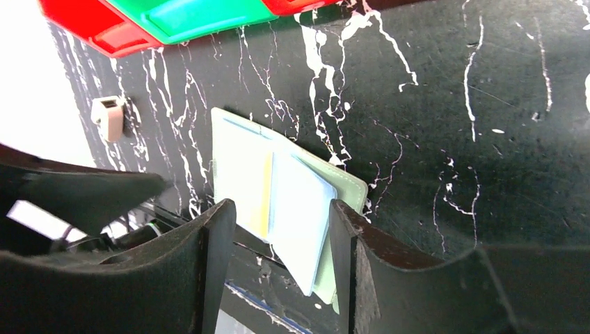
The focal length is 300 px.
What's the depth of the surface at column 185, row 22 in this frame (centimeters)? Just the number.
19.8

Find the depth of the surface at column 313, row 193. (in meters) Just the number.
0.201

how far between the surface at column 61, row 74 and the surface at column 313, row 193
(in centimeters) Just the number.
60.2

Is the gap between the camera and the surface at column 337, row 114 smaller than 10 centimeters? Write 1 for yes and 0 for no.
0

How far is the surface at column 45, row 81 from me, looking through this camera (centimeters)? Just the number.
54.1

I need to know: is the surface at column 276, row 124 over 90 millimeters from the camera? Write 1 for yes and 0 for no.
1

